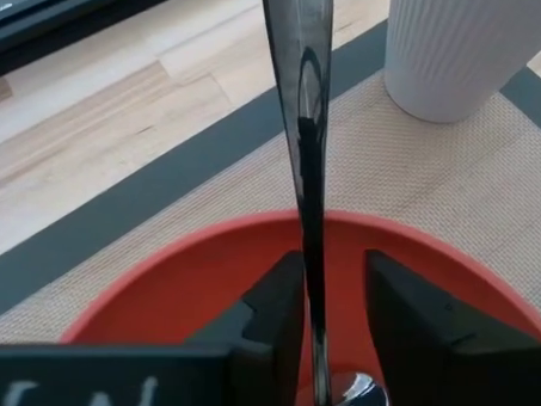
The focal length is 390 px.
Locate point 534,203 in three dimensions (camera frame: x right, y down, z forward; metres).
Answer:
(0.128, 0.000, 0.176)

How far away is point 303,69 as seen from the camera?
0.094 m

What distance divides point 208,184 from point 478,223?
13.2 cm

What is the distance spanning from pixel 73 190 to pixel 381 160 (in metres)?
0.154

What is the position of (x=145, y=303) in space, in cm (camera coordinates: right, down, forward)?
(-3.6, 2.9, 11.3)

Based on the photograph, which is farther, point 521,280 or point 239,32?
point 239,32

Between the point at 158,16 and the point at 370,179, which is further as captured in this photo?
the point at 158,16

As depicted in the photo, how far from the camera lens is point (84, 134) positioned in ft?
0.690

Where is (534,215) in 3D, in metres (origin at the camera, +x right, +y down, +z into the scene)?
(0.126, 0.006, 0.174)

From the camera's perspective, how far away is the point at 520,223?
0.174 m

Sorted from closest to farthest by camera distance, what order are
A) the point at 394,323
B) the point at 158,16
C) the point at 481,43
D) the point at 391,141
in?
the point at 394,323, the point at 481,43, the point at 391,141, the point at 158,16

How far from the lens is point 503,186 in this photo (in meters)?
0.181

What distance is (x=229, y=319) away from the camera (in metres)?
0.068

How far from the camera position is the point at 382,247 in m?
0.113

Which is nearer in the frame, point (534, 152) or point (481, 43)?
point (481, 43)

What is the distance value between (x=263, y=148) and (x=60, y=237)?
4.17 inches

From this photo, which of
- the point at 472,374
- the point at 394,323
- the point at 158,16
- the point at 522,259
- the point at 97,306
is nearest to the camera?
the point at 472,374

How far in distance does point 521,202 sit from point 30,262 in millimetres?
235

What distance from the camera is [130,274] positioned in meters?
0.106

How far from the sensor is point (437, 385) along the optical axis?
0.198 ft

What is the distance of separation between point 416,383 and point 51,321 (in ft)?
0.539

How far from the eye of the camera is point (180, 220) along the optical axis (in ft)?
0.619
